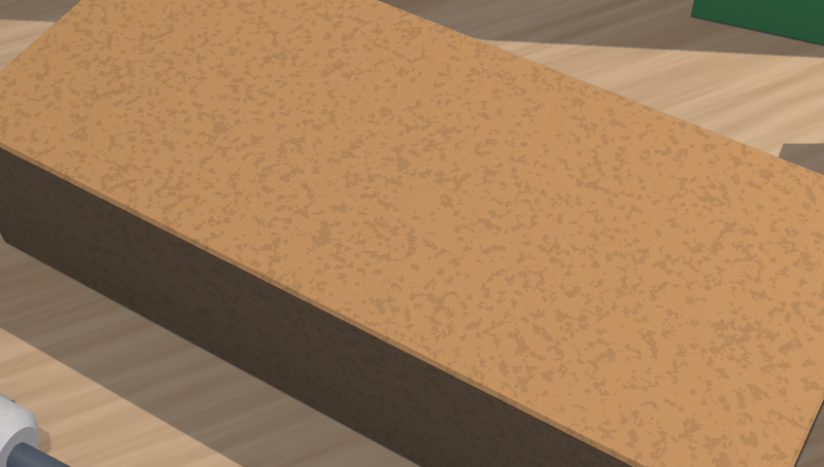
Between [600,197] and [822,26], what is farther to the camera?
[822,26]

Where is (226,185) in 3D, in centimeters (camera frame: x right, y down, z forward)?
(-4.2, -1.1, 26.7)

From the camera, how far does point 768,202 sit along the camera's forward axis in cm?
26.0

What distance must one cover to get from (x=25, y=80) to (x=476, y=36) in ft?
0.462

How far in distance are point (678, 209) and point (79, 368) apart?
0.152 meters

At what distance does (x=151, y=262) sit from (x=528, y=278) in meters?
0.090

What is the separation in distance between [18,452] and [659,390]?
0.468 feet

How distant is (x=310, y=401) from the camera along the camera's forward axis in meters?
0.285

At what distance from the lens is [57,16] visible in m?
0.377

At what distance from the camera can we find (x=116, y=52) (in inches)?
11.60

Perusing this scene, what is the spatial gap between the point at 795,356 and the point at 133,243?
0.149 m

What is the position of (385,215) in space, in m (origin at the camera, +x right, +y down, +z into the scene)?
(-0.006, -0.004, 0.261)

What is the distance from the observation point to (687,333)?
0.788ft

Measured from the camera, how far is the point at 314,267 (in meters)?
0.252

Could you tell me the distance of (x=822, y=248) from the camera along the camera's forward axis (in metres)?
0.252

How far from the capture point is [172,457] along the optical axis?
0.919 ft

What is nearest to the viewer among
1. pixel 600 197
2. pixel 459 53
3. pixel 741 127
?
pixel 600 197

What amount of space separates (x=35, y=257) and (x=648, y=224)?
16.4 centimetres

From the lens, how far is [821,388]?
0.759ft

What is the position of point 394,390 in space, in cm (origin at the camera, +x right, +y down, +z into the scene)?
(-0.4, 3.4, 25.6)

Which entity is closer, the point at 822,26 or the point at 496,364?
the point at 496,364

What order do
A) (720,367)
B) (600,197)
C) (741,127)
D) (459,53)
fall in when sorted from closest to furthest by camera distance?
(720,367) < (600,197) < (459,53) < (741,127)
